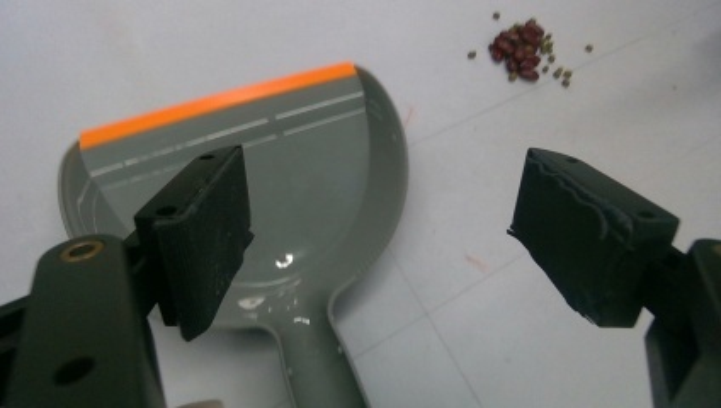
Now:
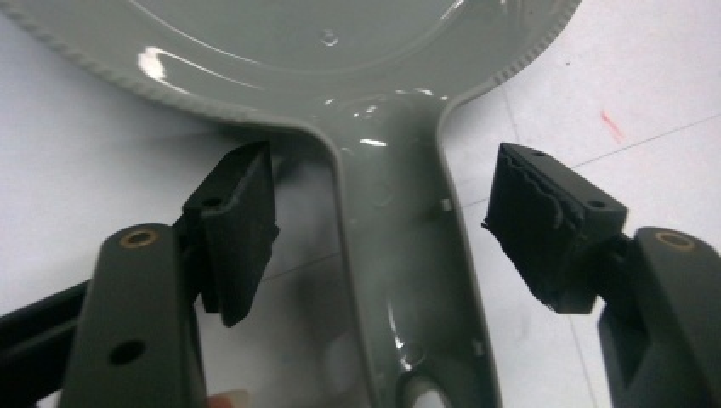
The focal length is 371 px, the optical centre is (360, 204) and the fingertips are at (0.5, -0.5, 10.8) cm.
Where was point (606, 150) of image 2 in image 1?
[475, 279]
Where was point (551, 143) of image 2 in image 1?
[435, 284]
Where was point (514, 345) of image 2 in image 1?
out of view
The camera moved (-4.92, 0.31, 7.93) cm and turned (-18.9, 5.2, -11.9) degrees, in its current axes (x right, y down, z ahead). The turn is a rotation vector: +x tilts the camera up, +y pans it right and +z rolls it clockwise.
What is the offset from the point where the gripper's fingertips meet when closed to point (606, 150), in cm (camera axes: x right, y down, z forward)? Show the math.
Match in image 1: (475, 279)
Lens distortion: small
Corrected for the turn = (475, 279) rotated by (18.9, -5.2, 11.9) degrees = (432, 174)
Parallax in x = 432 - 606 = -174 px
Pixels from centre = 432 - 360 = 72 px
Depth = (focal length * move right - pixels from centre * move ahead) / parallax = (371 * (-4.92) - 72 * 7.93) / (-174) = (-1825.32 - 570.96) / (-174) = -2396.28 / (-174) = 13.8 cm
Right of the camera = (x - centre x) * depth / focal length = (606 - 360) * 13.8 / 371 = 9.2 cm
Down from the camera = (y - centre y) * depth / focal length = (150 - 204) * 13.8 / 371 = -2.0 cm
From the fingertips = (right, down, depth) - fingertips = (9.2, -2.0, 13.8) - (0.5, -0.5, 10.8) = (8.7, -1.5, 3.0) cm
Would closing now pinch that exact spot? no
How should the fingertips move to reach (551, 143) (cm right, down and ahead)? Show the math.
Match in image 1: (435, 284)
Lens distortion: small
Corrected for the turn = (435, 284) rotated by (18.9, -5.2, 11.9) degrees = (394, 171)
Parallax in x = 394 - 551 = -157 px
Pixels from centre = 394 - 360 = 34 px
Depth = (focal length * move right - pixels from centre * move ahead) / parallax = (371 * (-4.92) - 34 * 7.93) / (-157) = (-1825.32 - 269.62) / (-157) = -2094.94 / (-157) = 13.3 cm
Right of the camera = (x - centre x) * depth / focal length = (551 - 360) * 13.3 / 371 = 6.8 cm
Down from the camera = (y - centre y) * depth / focal length = (143 - 204) * 13.3 / 371 = -2.2 cm
From the fingertips = (right, down, depth) - fingertips = (6.8, -2.2, 13.3) - (0.5, -0.5, 10.8) = (6.3, -1.7, 2.5) cm
Would closing now pinch that exact spot? no
